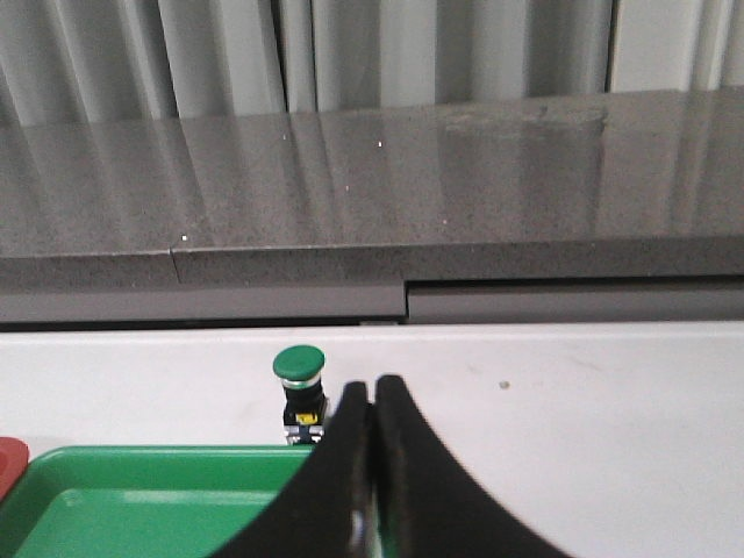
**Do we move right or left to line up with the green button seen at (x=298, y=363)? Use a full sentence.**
With respect to the fingers, the green button seen at (x=298, y=363) is located on the left.

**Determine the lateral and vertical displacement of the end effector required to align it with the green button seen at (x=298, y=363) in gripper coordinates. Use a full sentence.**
The sideways and vertical offset from the gripper's axis to the green button seen at (x=298, y=363) is 0.056 m to the left and 0.140 m down.

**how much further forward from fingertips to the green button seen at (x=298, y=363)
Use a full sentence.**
For the fingertips to be even with the green button seen at (x=298, y=363), the arm must advance 0.264 m.

